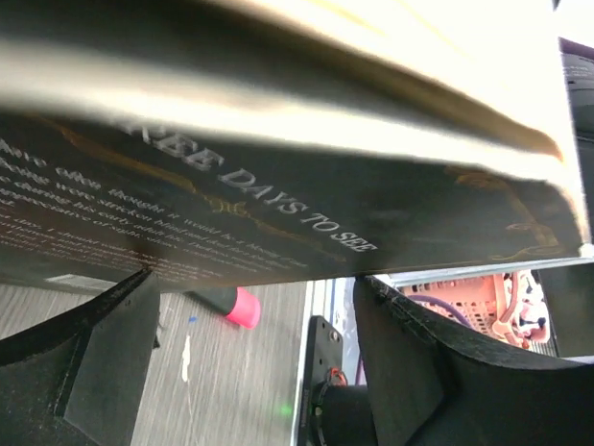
Question: Nearer to camera: the point at (472,196), or the point at (310,320)?
Answer: point at (472,196)

Question: Report the point-to-point distance between the point at (366,340) and the point at (69,322). Give it in inches. No need to be exact. Leave out the unit.
Answer: 3

Question: Is the point at (181,437) at less than 20 inches from the camera?
Answer: Yep.

Question: Camera-to-point at (69,322) range, in inches? No need to be exact. Leave out the unit.
Answer: 3

Question: Taking 20 inches as the threshold, is the point at (76,302) beyond it from the camera?
Answer: Nope.

Question: How far away from the viewer does the point at (366,340) sit, in inches? No need to be exact. Leave out the unit.
Answer: 5

Question: Compute the depth of the point at (119,287) in camera coordinates. Give it in inches. No need to be exact. Leave out the unit.
Answer: 5

